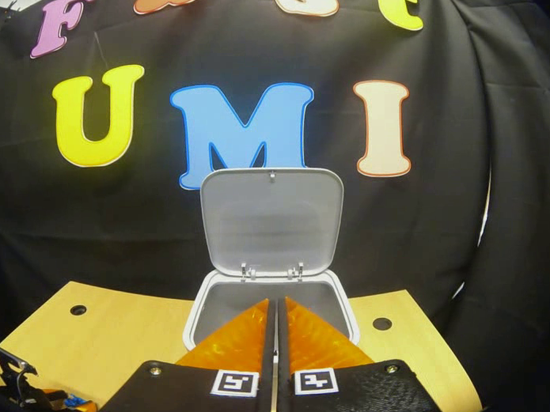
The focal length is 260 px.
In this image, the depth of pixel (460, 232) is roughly 0.690 metres.
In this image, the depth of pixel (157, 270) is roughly 0.680 metres.
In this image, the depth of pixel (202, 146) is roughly 0.578 metres.
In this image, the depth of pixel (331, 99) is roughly 0.571 metres.
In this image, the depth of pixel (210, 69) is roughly 0.518 metres.
